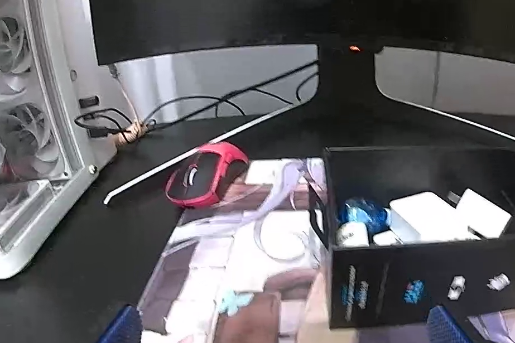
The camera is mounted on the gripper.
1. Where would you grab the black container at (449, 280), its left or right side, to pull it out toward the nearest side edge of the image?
right
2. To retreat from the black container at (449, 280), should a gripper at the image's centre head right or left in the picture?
left
